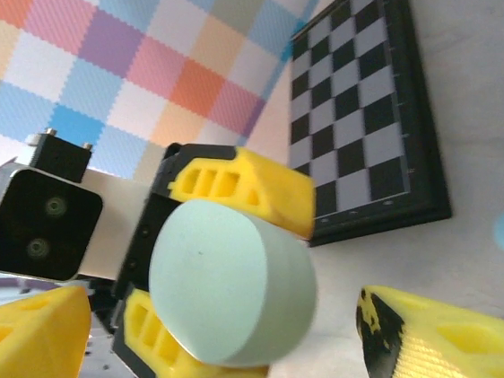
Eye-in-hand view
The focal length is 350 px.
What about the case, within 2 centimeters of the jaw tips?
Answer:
yes
